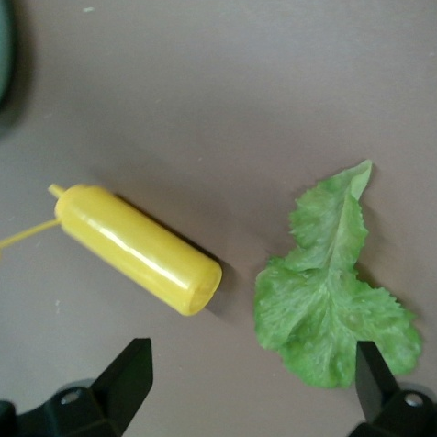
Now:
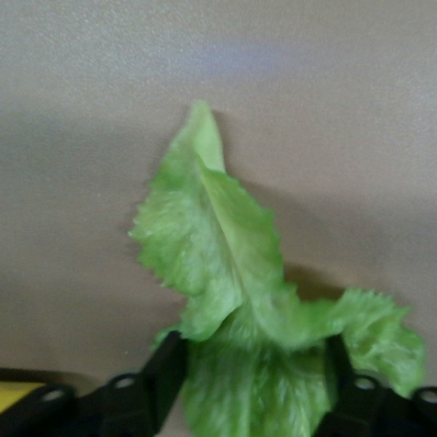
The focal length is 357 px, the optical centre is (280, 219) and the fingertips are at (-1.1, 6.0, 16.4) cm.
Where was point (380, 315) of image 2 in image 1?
[393, 314]
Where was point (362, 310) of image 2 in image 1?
[384, 305]
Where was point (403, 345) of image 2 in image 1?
[406, 336]
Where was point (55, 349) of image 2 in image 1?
[228, 246]
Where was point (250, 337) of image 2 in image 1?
[319, 286]
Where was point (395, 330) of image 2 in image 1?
[404, 325]
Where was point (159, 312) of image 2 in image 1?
[274, 244]
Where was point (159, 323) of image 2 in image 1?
[271, 251]
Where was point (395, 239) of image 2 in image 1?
[431, 274]
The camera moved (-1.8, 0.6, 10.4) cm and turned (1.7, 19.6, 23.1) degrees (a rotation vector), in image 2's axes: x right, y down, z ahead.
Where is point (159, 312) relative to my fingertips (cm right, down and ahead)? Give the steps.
In image 1: (274, 244)
Lens distortion: small
Without the rotation = (274, 244) rotated by (-1.7, -19.6, -23.1) degrees = (163, 282)
Shift in y = 282 - 312 = -30 px
Pixels from centre = 282 - 219 = 63 px
Depth = (focal length * move down - pixels from centre * move ahead) / shift = (357 * 0.6 - 63 * 10.4) / (-30) = (214.2 - 655.2) / (-30) = -441 / (-30) = 14.7 cm
Right of the camera = (x - centre x) * depth / focal length = (159 - 280) * 14.7 / 357 = -5.0 cm
Down from the camera = (y - centre y) * depth / focal length = (312 - 219) * 14.7 / 357 = 3.8 cm
From the fingertips = (right, down, depth) - fingertips = (-5.0, 3.8, 14.7) - (-1.1, 6.0, 16.4) = (-3.9, -2.2, -1.7) cm
Between the fingers? no
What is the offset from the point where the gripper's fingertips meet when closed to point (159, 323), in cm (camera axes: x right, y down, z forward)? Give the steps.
In image 1: (271, 251)
Lens distortion: small
Without the rotation = (271, 251) rotated by (-1.7, -19.6, -23.1) degrees = (163, 290)
Shift in y = 290 - 323 = -33 px
Pixels from centre = 290 - 219 = 71 px
Depth = (focal length * move down - pixels from centre * move ahead) / shift = (357 * 0.6 - 71 * 10.4) / (-33) = (214.2 - 738.4) / (-33) = -524.2 / (-33) = 15.9 cm
Right of the camera = (x - centre x) * depth / focal length = (159 - 280) * 15.9 / 357 = -5.4 cm
Down from the camera = (y - centre y) * depth / focal length = (323 - 219) * 15.9 / 357 = 4.6 cm
From the fingertips = (right, down, depth) - fingertips = (-5.4, 4.6, 15.9) - (-1.1, 6.0, 16.4) = (-4.3, -1.4, -0.5) cm
Between the fingers? maybe
